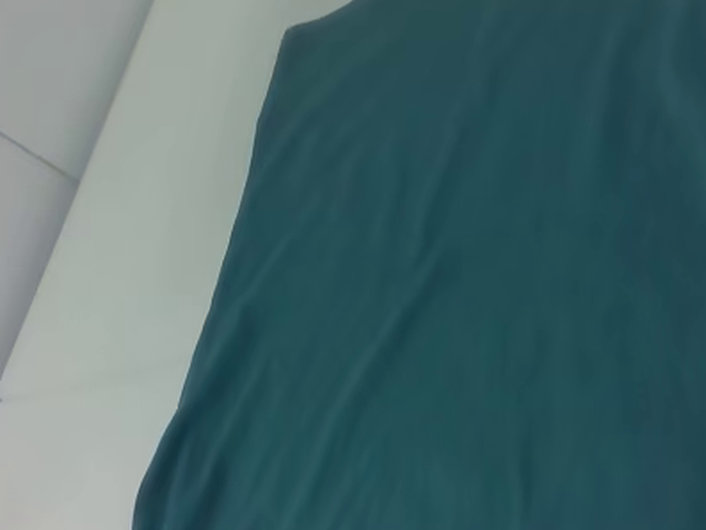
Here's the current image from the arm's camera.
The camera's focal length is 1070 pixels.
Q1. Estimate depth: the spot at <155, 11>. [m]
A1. 1.087

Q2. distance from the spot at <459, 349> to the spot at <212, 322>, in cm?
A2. 22.2

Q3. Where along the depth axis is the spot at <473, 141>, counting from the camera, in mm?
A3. 572

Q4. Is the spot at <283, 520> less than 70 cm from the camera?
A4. Yep.

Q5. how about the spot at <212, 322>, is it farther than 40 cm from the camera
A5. Yep.

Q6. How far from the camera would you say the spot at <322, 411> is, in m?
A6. 0.547

